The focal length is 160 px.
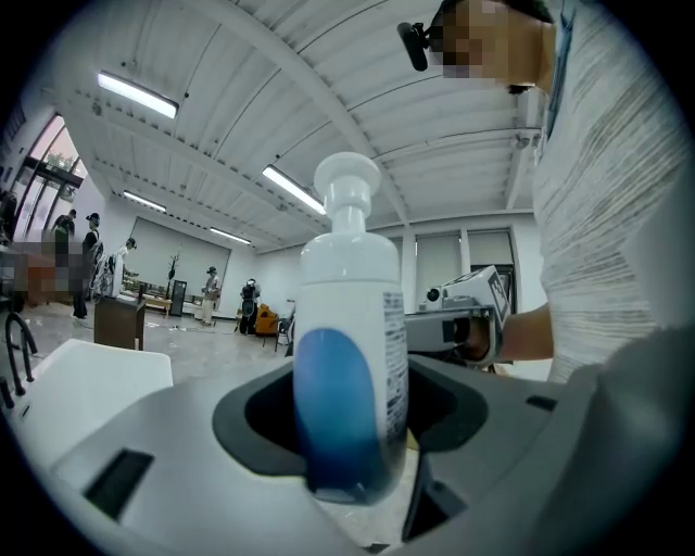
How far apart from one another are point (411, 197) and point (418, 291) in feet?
5.297

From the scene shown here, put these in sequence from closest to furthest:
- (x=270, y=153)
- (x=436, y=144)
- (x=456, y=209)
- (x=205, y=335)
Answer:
(x=436, y=144) < (x=270, y=153) < (x=456, y=209) < (x=205, y=335)

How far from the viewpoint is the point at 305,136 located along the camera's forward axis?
1.520 metres

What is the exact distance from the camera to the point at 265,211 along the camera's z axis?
3271mm

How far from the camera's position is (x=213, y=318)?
177.54 inches

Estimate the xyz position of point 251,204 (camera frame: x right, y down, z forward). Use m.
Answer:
(-2.057, -1.544, 3.027)

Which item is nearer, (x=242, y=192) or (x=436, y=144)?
(x=436, y=144)

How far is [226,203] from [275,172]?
86.66 inches

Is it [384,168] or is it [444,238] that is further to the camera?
[444,238]

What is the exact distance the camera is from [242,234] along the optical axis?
4.466 m

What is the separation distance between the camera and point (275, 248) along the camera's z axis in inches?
205.36

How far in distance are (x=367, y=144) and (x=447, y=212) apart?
172.5 centimetres

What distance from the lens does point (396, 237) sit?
3.189 metres

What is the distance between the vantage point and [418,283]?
9.148 ft

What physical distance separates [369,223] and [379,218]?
22.2 centimetres

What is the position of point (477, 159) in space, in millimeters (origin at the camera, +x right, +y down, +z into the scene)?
(1565, -1434, 1416)

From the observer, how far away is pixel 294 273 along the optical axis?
4.482 m
